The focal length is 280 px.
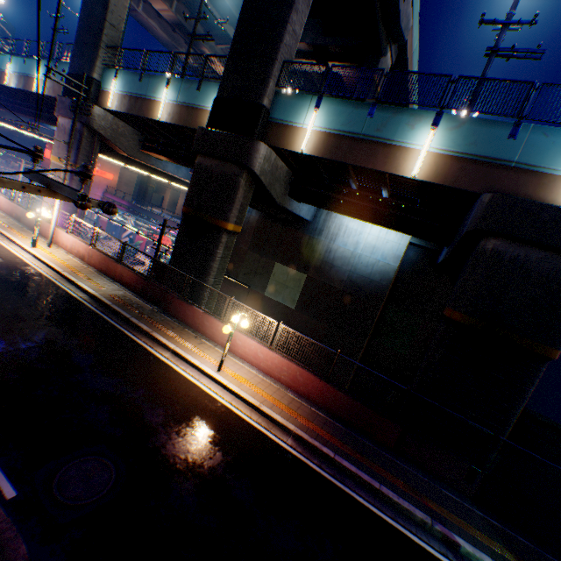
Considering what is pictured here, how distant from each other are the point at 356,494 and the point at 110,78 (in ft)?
86.0

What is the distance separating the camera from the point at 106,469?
593 centimetres

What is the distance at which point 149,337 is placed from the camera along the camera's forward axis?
37.6ft

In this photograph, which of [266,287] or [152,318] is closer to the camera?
[152,318]

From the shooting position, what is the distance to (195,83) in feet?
51.8

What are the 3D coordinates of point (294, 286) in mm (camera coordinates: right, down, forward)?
(1182, 466, 22922)

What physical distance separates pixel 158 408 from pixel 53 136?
53.4 m

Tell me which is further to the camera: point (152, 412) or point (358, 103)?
point (358, 103)

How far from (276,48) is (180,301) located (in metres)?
12.6

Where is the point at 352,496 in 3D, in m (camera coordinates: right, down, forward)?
(1.92, 5.73, 7.44)

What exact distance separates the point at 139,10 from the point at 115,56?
20.0m

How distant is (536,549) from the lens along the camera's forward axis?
7.60m

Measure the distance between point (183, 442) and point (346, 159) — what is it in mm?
12005

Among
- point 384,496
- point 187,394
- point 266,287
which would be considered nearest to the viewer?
point 384,496

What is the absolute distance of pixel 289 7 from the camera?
41.3ft

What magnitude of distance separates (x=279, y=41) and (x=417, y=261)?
16260 mm

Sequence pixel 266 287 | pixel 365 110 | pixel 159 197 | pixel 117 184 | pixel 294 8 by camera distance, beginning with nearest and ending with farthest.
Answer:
pixel 365 110
pixel 294 8
pixel 266 287
pixel 117 184
pixel 159 197

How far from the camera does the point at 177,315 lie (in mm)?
13469

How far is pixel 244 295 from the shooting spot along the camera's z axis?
25.0 meters

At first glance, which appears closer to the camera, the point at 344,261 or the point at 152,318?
the point at 152,318

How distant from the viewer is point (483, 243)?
31.7ft

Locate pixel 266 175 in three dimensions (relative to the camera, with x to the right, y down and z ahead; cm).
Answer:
(-71, -545, 1459)

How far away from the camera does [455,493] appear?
28.1ft
